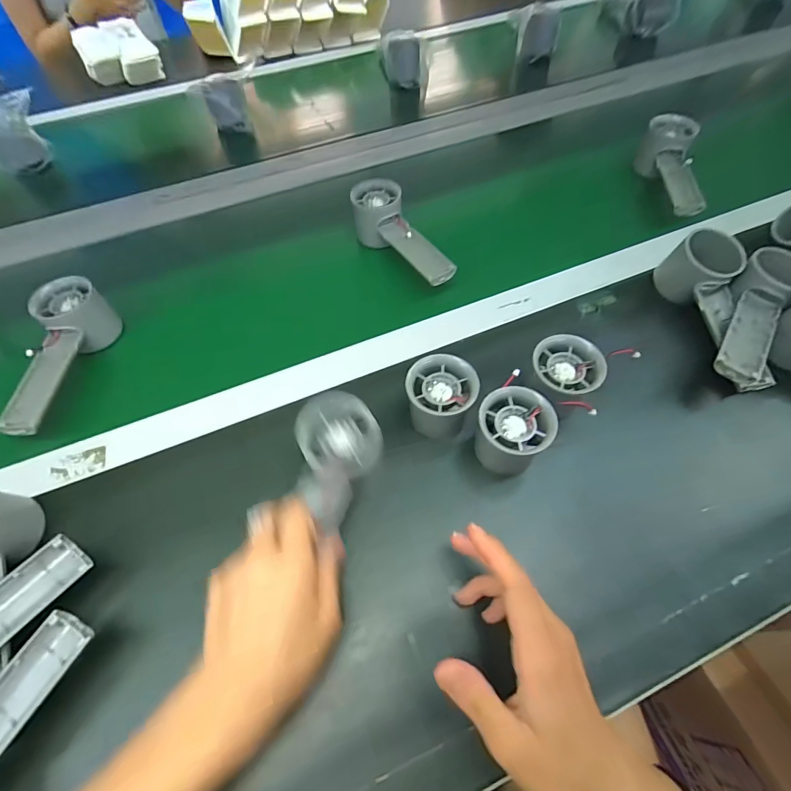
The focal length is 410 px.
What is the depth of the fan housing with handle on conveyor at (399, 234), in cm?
47.1
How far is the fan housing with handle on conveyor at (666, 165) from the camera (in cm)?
51.7
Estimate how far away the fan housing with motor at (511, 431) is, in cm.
32.7
